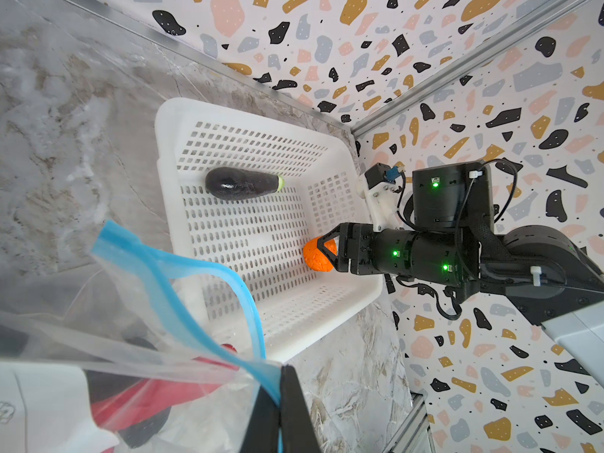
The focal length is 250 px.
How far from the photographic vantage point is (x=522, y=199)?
61.0cm

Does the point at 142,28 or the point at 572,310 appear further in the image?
the point at 142,28

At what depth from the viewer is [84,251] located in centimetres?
23.5

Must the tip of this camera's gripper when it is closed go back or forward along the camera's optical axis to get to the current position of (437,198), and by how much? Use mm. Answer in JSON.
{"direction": "forward", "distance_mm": 190}

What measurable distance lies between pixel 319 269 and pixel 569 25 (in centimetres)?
65.0

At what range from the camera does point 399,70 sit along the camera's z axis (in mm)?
627

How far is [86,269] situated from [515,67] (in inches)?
33.16

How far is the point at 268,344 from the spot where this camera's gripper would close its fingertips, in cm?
20.1

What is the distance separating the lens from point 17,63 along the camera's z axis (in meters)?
0.232

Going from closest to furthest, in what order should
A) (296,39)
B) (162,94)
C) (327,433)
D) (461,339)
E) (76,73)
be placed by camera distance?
(76,73)
(162,94)
(327,433)
(296,39)
(461,339)

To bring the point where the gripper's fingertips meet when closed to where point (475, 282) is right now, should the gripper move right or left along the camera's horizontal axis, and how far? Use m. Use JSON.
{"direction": "right", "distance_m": 0.184}

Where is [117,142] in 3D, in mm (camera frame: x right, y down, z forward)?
(-219, -92, 284)

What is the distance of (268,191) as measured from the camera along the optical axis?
41.6cm

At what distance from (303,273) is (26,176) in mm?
383

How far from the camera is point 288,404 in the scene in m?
0.072

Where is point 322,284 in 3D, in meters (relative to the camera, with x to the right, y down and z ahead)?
(0.035, 0.104, 0.478)

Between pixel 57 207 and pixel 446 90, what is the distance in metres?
0.801

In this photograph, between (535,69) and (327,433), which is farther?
(535,69)

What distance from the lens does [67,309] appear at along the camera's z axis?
21.4 centimetres

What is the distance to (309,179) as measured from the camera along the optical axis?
1.663 ft

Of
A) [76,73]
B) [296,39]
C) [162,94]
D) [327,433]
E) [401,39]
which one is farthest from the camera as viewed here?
[401,39]

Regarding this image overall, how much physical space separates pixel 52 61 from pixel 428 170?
41.3cm

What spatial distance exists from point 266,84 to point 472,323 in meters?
0.709

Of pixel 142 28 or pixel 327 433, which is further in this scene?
pixel 327 433

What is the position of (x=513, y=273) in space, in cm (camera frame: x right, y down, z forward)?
(18.6, 4.0, 24.5)

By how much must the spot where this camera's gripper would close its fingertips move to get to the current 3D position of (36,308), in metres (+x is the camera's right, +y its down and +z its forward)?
(-0.225, 0.012, 0.109)

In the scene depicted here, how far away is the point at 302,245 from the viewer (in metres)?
0.487
